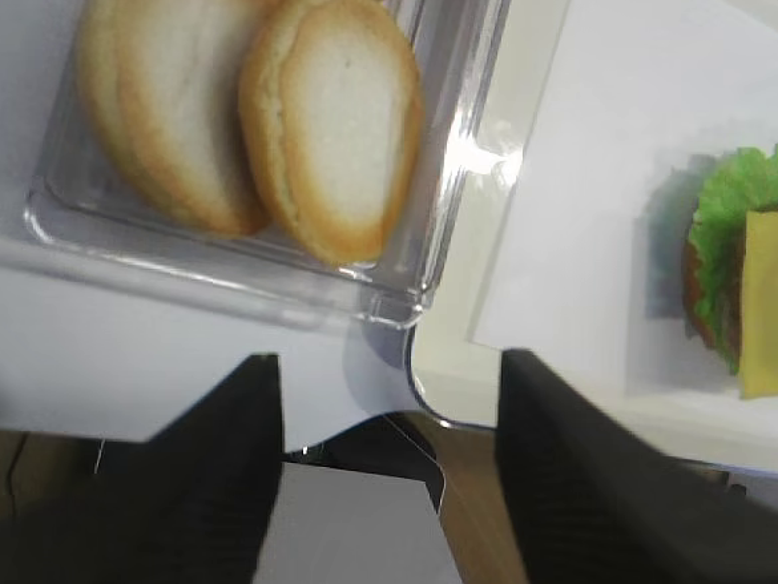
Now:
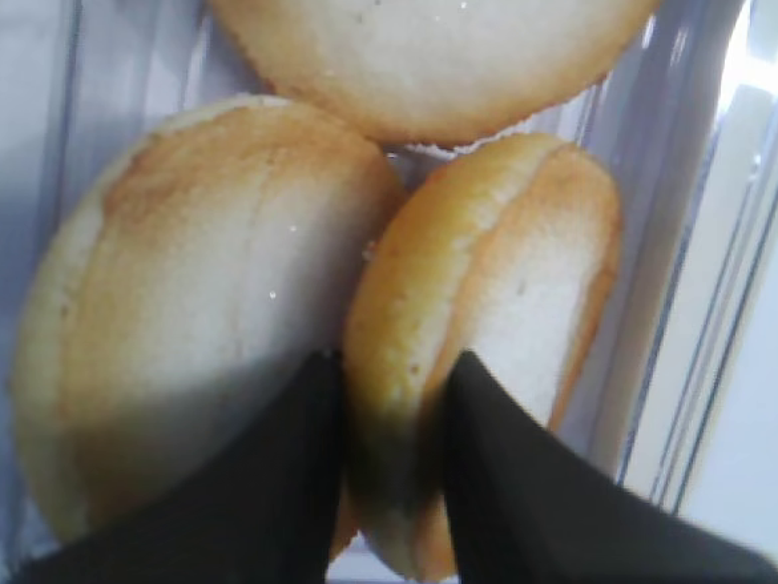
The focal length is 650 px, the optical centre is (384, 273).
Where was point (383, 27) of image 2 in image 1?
out of view
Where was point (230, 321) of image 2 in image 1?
[192, 41]
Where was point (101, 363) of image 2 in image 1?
[131, 17]
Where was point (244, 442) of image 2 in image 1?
on the gripper
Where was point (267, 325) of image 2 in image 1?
[211, 57]
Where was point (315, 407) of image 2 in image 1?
on the gripper
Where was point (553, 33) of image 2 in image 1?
out of view
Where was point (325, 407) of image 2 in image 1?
on the gripper
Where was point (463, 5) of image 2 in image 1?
out of view
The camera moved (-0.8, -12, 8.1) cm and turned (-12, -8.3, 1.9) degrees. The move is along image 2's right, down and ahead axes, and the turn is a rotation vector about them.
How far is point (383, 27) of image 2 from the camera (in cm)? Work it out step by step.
Match in image 1: out of view, so can't triangulate
Estimated depth ≈ 12.7 cm
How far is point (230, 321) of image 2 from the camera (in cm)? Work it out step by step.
Match in image 1: (192, 41)
Lens distortion: small
Corrected for the turn = (192, 41) rotated by (12, 8.3, -1.9) degrees = (267, -110)
Shift in y = -110 - 321 = -431 px
Pixels from centre = -110 - 273 = -383 px
Depth = (focal length × move down - pixels from centre × move ahead) / shift = (650 × (-12) - (-383) × 8.1) / (-431) = (-7800 - (-3102.3)) / (-431) = -4697.7 / (-431) = 10.9 cm
